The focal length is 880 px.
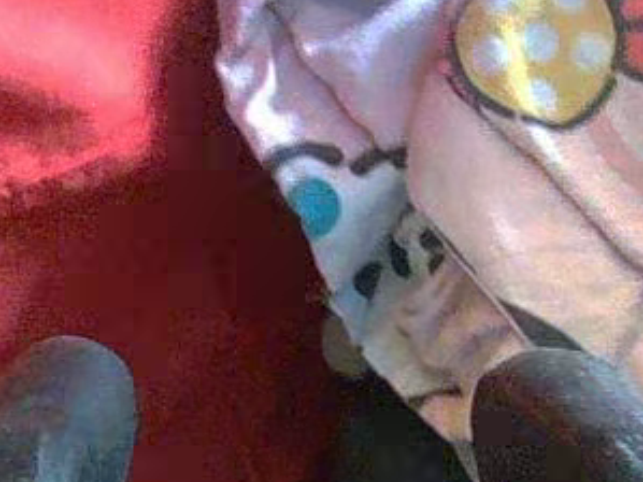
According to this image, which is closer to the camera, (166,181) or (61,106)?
(61,106)

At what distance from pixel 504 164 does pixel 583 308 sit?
62 mm

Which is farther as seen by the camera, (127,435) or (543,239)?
(543,239)

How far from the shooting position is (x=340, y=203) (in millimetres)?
365

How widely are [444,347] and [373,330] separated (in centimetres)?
6.3

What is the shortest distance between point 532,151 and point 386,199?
0.064 meters

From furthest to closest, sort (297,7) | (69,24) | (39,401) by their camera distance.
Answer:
(297,7) > (69,24) > (39,401)

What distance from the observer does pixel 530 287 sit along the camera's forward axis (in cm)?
33.4

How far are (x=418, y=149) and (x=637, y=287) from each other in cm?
9.8

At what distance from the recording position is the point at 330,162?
1.212 feet

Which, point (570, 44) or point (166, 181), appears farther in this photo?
point (166, 181)

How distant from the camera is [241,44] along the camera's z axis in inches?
15.39

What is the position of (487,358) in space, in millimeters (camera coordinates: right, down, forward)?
(65, 48, 352)

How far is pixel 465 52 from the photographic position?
348 mm

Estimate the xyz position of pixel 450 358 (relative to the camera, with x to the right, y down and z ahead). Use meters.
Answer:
(0.054, 0.050, 0.371)

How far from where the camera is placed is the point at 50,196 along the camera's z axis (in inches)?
14.44

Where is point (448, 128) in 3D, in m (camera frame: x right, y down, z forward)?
(0.047, -0.043, 0.347)

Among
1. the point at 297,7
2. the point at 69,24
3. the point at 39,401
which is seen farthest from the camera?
the point at 297,7

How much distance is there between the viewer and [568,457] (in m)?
0.079

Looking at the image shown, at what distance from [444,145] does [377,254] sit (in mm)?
73

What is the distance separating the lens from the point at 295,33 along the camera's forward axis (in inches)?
15.54

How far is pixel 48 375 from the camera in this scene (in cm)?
8.5

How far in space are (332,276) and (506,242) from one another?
0.285ft
